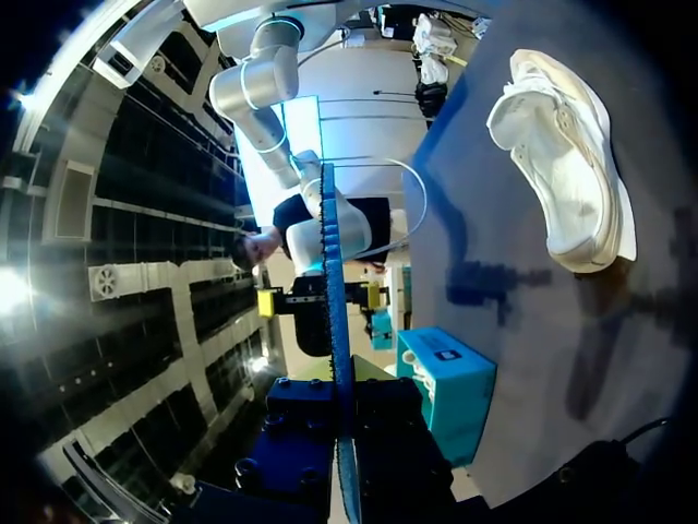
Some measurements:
[request] distance from pixel 200,217 to pixel 430,87? Use feet. Round it.
[reply] 16
[request] Checking: how far is pixel 447,192 from my camera right now? Use feet. Round it.
[reply] 2
[request] If I drew a straight line from pixel 228,413 to pixel 204,413, how long would it be? Use feet. Round it.
[reply] 3
[request] how far away is pixel 228,413 from the camera in this shot
Use feet. Round it.
[reply] 14
